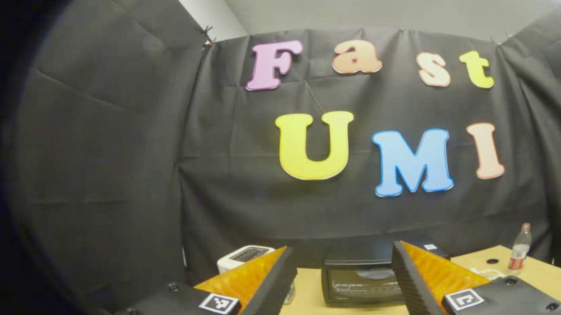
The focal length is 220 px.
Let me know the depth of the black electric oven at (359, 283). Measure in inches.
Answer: 19.5in
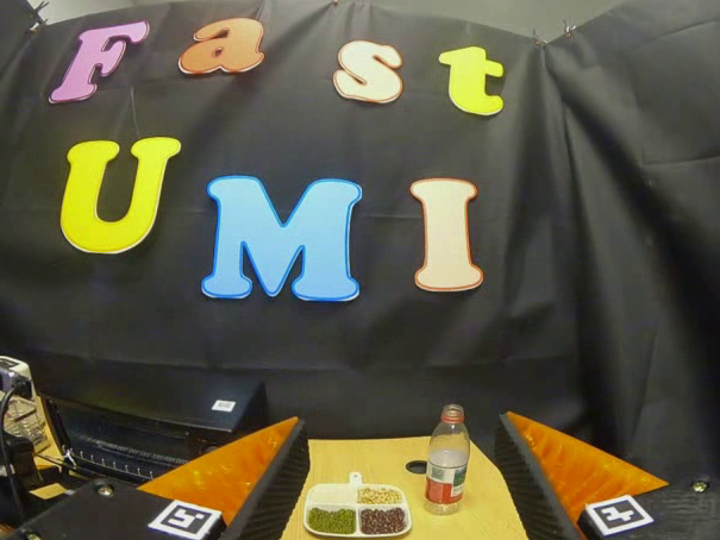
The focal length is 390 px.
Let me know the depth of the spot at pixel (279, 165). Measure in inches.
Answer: 32.1in
